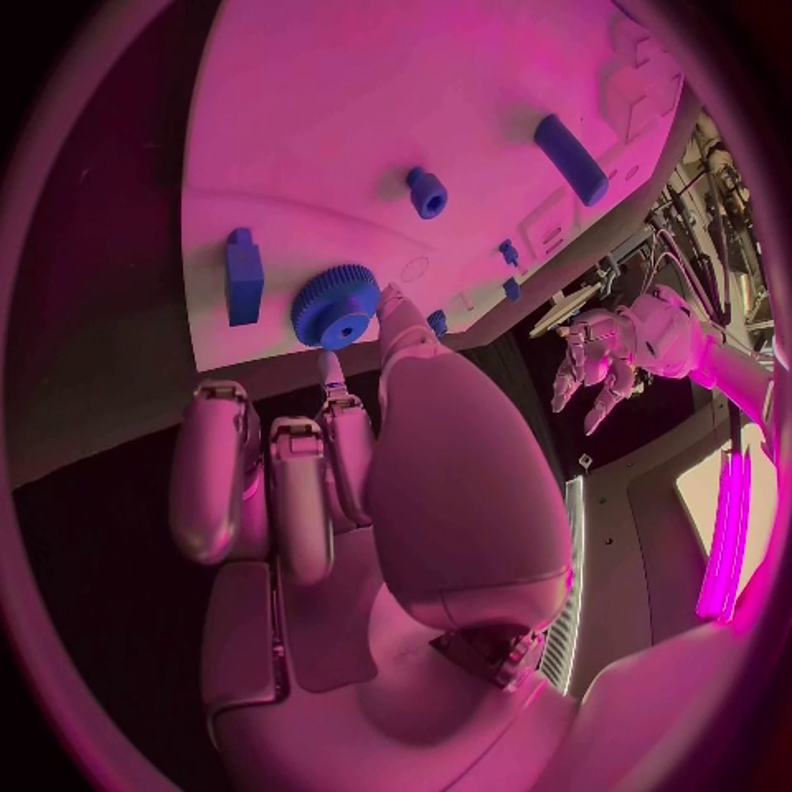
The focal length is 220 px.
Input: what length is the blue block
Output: 0.030 m
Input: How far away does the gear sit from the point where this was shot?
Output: 0.119 m
